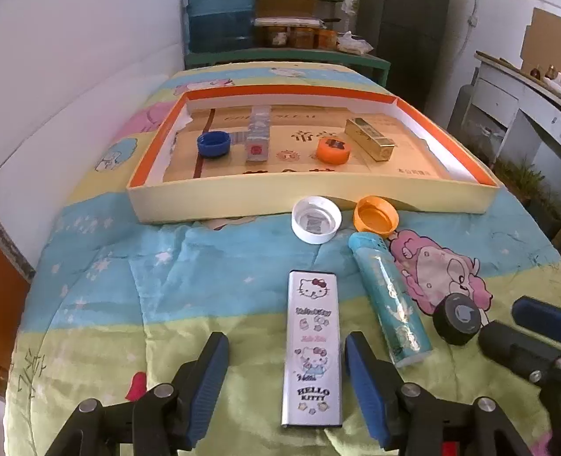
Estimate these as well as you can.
dist the green shelf at (291, 55) to the cartoon-print quilt at (124, 268), in mm? Tell me briefly. Around 1017 mm, point to point.
Say whether the point at (388, 195) sits closer to the lens than the cartoon-print quilt at (124, 268) does. no
Tell me: the green shelf at (291, 55) or the point at (338, 232), which is nearer the camera? Tell me briefly. the point at (338, 232)
Compute the depth of the point at (420, 73) in camera coordinates. Use mm. Tell me briefly. 1755 mm or so.
Quick one: depth of the point at (470, 234), in mm? Tell me briefly. The depth is 183 mm.
Quick one: how much further out is the point at (116, 109) than the point at (190, 294), in mm? Tell me briefly. by 187 mm
